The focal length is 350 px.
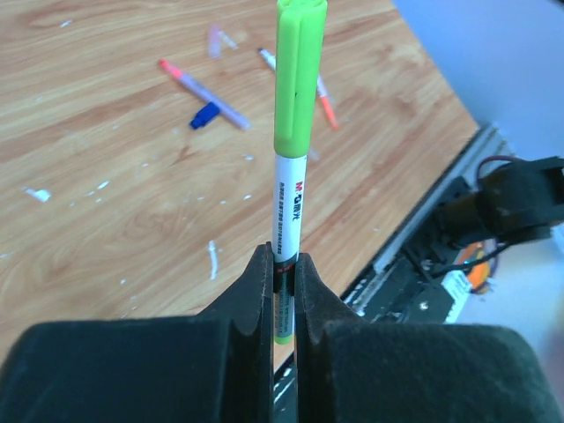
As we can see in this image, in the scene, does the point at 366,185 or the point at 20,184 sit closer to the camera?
the point at 20,184

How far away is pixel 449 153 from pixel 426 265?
216 millimetres

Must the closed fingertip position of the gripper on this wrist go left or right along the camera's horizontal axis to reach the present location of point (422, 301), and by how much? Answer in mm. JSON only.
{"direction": "right", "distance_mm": 161}

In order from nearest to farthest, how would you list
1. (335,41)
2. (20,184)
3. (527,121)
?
(20,184) < (335,41) < (527,121)

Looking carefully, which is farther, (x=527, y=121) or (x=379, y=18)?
(x=527, y=121)

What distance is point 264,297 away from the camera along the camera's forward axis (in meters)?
0.094

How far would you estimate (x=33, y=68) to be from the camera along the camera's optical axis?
0.271 m

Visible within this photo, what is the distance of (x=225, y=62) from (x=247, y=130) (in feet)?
0.273

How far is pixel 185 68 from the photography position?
13.53 inches

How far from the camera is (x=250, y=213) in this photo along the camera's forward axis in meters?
0.331

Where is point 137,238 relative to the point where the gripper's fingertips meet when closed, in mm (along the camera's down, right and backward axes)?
(0, -118, -124)

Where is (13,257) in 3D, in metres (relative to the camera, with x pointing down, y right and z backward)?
(0.029, -0.185, -0.229)

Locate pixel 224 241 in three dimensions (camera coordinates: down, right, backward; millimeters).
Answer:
(24, -57, -309)

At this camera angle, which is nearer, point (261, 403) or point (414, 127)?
point (261, 403)

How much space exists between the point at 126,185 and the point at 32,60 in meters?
0.124

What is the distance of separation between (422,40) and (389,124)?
0.274 m

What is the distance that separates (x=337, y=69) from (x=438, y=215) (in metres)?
0.239

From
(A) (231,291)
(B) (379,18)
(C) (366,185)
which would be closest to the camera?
(A) (231,291)

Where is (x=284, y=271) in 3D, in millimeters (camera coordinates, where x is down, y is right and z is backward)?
(19, -1, -117)

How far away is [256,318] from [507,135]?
739 mm

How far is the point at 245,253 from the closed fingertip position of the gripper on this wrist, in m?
0.171

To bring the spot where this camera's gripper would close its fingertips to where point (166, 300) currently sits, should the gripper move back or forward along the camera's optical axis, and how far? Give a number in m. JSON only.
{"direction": "forward", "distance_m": 0.120}

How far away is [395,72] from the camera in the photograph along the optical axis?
0.536 meters

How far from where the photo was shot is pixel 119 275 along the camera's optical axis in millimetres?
259

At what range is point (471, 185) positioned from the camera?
54.0 cm

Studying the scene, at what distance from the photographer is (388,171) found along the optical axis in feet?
1.489

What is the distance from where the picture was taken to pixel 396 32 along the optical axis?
1.892 ft
